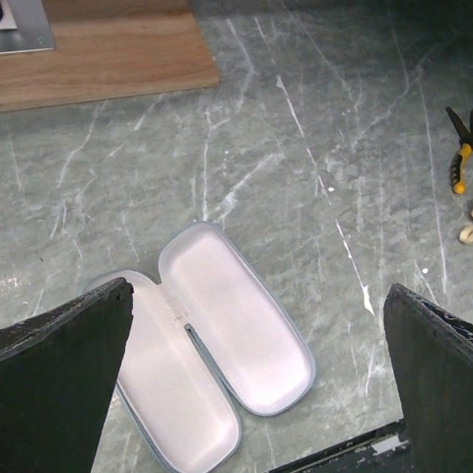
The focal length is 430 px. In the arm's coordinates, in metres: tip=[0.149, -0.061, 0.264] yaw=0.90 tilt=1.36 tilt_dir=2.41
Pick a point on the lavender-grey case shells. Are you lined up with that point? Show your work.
Lavender-grey case shells: pixel (206, 345)
Where the gripper would land if lowered straight down: (190, 383)
Gap right in the image ~ 0.011 m
Gap up in the image ~ 0.036 m
Image right, in the arm's axes = (cos(yaw), sin(yaw)) = (cos(0.90), sin(0.90)) = (0.622, 0.783)
Image up, in the arm's axes = (-sin(yaw), cos(yaw)) = (-0.783, 0.622)
Move = gap right * image right + gap up * image up = 0.011 * (0.622, 0.783) + 0.036 * (-0.783, 0.622) = (-0.021, 0.031) m
Goal = tip + move = (0.149, -0.061) + (-0.021, 0.031) = (0.128, -0.030) m
Length of the move = sqrt((-0.021)**2 + 0.031**2) = 0.037 m
Lined up (within 0.02 m)? 0.037 >= 0.02, so no
